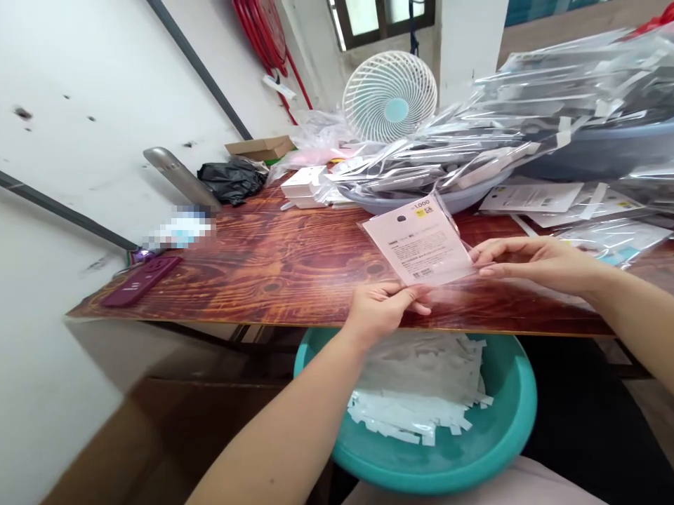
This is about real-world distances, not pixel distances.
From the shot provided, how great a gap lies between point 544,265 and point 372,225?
185mm

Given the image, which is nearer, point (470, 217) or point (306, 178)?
point (470, 217)

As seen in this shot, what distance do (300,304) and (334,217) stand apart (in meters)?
0.308

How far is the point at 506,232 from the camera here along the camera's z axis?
1.145ft

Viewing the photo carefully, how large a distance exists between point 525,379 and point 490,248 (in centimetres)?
20.0

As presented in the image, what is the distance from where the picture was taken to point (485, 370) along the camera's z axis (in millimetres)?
306

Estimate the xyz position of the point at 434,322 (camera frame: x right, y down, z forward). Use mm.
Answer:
(128, 120, 272)

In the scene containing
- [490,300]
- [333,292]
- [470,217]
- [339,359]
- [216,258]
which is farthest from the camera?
[216,258]

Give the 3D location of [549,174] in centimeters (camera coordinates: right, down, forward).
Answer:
(41.9, -20.3, 38.2)

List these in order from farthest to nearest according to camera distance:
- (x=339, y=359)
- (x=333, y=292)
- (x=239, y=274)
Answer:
(x=239, y=274), (x=333, y=292), (x=339, y=359)

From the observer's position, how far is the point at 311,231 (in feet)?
1.756

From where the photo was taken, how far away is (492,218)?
387mm

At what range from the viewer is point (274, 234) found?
1.877 feet

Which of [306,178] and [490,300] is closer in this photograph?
[490,300]

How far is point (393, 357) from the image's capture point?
365mm

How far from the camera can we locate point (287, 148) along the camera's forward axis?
0.888 metres

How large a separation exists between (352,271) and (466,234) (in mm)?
229

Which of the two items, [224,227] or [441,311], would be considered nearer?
[441,311]

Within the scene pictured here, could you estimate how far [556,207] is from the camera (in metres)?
0.309

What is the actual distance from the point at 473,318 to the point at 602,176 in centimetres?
41.1

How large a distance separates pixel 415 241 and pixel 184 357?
885 mm

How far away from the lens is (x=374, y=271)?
0.372 meters

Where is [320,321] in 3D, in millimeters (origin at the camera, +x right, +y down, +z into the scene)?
(-23, 134, 327)
